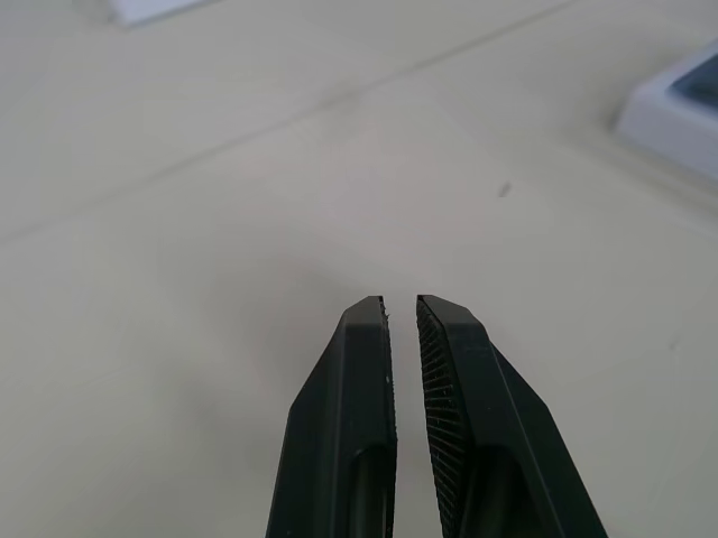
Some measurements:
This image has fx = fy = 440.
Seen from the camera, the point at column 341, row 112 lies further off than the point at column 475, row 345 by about 178 millimeters.
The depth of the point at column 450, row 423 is 65 millimeters.
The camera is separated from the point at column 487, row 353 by 70 millimeters.
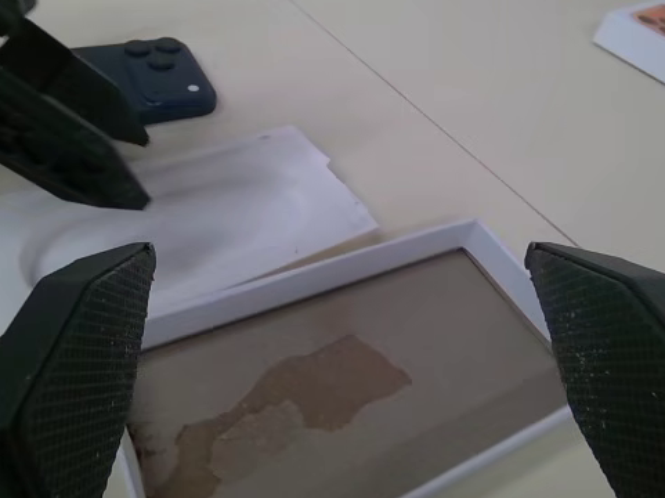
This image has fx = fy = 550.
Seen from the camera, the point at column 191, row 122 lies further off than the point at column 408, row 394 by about 83 millimeters.
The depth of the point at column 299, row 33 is 381 millimeters.
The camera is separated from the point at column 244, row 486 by 180 millimeters.
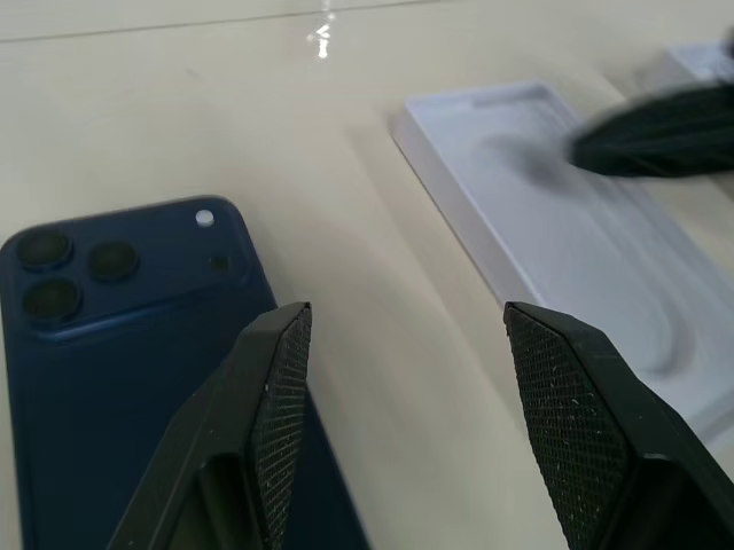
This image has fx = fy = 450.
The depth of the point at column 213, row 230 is 159 millimeters.
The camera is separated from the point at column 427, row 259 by 192 millimeters.
